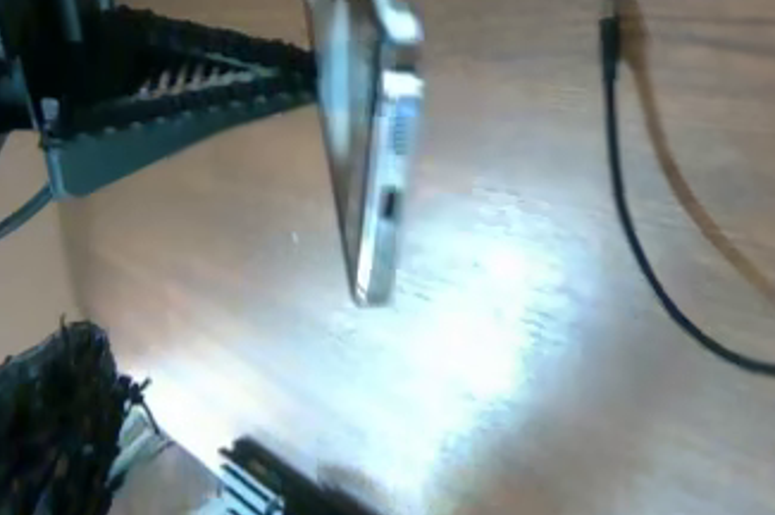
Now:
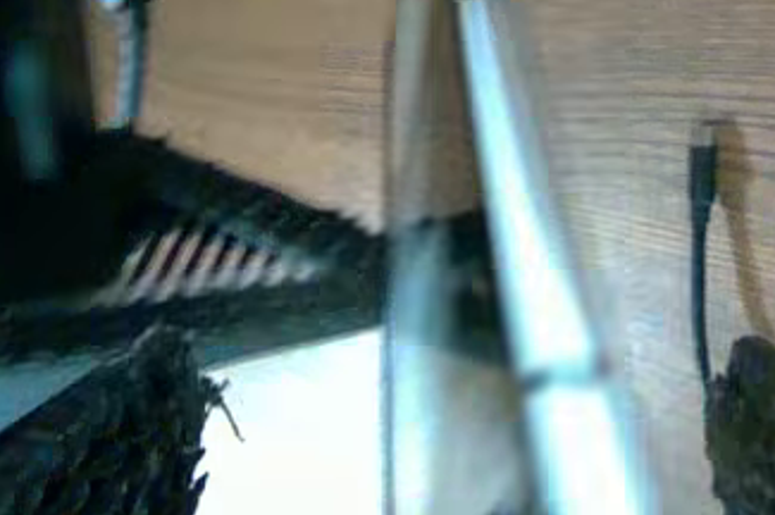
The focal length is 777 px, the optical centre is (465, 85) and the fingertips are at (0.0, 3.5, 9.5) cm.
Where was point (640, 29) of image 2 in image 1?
out of view
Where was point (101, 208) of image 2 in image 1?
[120, 55]
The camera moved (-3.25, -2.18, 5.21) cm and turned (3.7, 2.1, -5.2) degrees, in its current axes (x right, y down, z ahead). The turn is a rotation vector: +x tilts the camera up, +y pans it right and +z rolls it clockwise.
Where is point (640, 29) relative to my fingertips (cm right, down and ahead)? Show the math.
Same point in image 1: out of view, so can't triangulate
Depth ~ 27.3 cm
Right of the camera = (x - centre x) * depth / focal length = (640 - 465) * 27.3 / 777 = 6.1 cm
Down from the camera = (y - centre y) * depth / focal length = (29 - 85) * 27.3 / 777 = -2.0 cm
From the fingertips = (right, down, depth) - fingertips = (6.1, -2.0, 27.3) - (0.0, 3.5, 9.5) = (6.1, -5.5, 17.8) cm
Between the fingers? no
